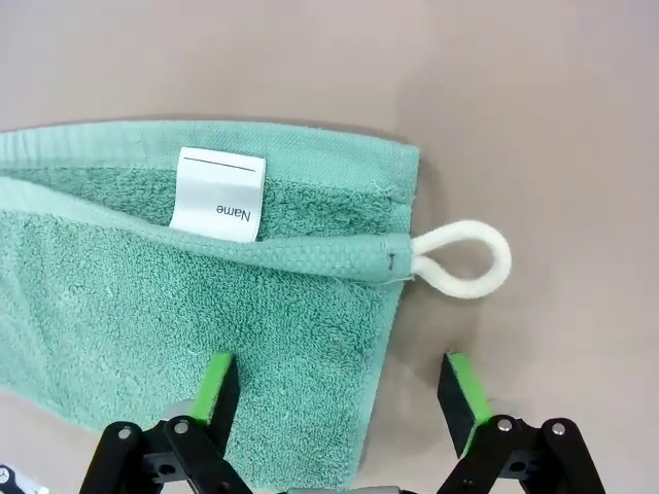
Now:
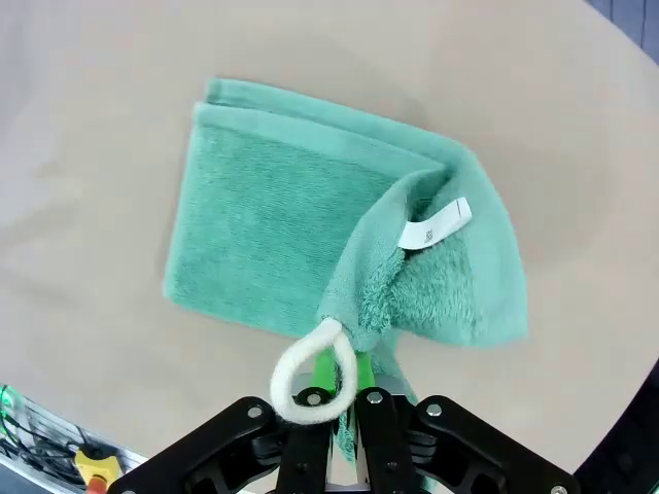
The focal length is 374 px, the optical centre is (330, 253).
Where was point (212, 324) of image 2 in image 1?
hidden
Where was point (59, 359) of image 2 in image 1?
[54, 462]
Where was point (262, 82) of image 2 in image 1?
[53, 116]
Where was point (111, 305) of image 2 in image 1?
[58, 419]
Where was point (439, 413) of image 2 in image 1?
on the gripper
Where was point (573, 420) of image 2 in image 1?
out of view
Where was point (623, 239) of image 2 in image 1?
out of view
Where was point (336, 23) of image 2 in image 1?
out of view
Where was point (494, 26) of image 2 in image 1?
out of view
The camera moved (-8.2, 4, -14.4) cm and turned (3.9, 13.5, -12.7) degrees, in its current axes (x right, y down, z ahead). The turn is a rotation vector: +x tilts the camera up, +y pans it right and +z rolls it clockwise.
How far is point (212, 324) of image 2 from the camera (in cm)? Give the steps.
Match in image 1: hidden, so can't triangulate
Estimated depth ≈ 29.8 cm
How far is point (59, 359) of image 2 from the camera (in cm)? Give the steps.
Match in image 1: (54, 462)
Lens distortion: too large to triangulate
Estimated depth ≈ 31.4 cm
